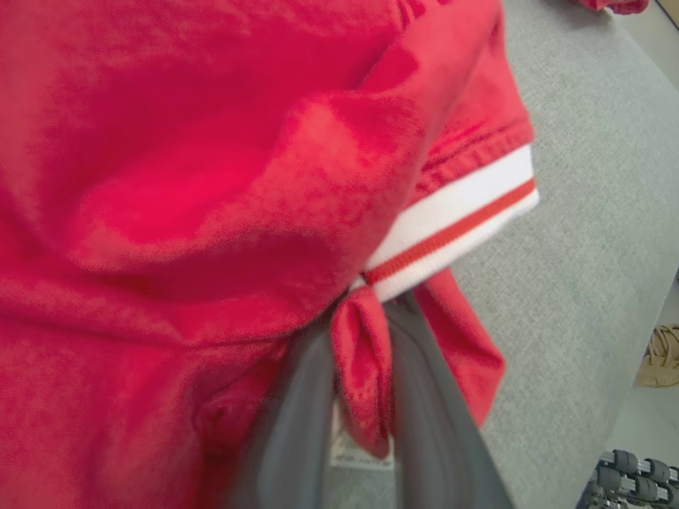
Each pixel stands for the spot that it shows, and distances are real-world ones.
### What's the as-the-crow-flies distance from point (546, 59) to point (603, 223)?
12.3 centimetres

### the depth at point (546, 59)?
22.5 centimetres

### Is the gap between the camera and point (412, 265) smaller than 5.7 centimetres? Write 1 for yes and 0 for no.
0

